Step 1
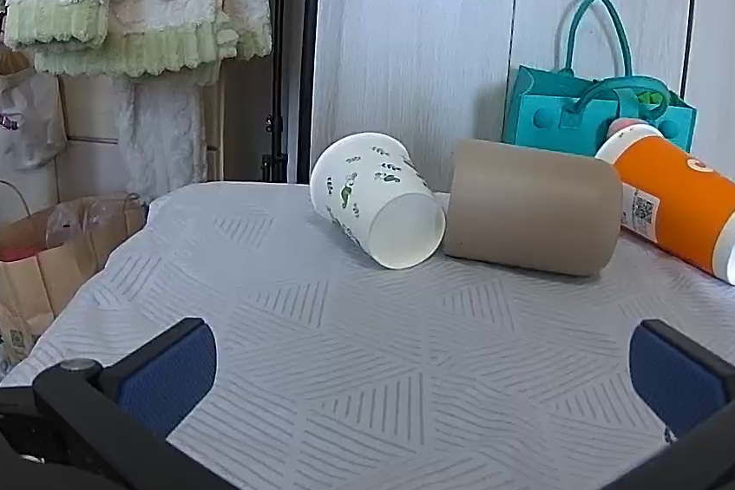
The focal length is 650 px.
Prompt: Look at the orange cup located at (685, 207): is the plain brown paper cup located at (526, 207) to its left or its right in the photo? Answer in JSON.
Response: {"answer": "left"}

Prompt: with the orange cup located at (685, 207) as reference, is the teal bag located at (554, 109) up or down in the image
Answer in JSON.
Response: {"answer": "up"}

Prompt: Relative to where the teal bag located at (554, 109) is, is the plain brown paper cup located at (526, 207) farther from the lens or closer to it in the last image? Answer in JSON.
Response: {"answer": "closer"}

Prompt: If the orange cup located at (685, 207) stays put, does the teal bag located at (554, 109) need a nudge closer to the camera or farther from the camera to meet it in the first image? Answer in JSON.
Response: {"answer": "closer"}

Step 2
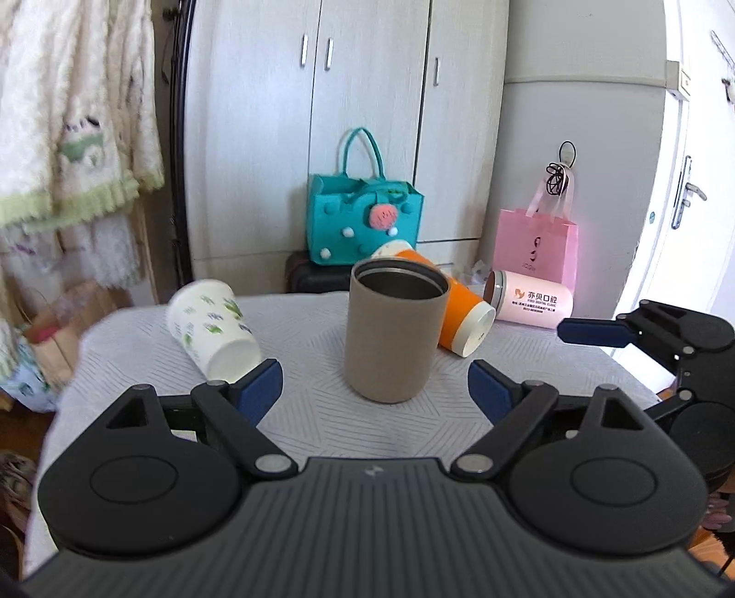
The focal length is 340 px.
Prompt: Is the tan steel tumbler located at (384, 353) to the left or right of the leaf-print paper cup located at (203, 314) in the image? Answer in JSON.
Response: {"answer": "right"}

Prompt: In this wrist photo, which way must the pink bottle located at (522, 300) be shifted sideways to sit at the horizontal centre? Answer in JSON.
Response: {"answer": "left"}

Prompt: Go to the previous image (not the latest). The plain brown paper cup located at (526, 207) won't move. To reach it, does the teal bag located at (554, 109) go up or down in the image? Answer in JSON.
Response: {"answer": "down"}

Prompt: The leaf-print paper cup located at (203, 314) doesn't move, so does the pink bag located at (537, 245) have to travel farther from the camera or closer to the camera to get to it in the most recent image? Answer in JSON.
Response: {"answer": "closer"}

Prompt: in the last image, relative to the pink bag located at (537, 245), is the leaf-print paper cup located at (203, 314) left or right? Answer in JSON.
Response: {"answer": "left"}

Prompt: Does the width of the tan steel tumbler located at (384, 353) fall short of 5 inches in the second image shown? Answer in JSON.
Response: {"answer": true}

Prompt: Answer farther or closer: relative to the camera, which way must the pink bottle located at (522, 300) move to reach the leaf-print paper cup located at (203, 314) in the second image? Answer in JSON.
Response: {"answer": "closer"}

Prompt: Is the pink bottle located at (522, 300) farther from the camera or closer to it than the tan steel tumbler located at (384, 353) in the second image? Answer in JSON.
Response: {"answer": "farther"}

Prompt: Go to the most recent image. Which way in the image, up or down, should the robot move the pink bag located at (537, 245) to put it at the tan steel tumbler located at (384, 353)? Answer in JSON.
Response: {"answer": "down"}

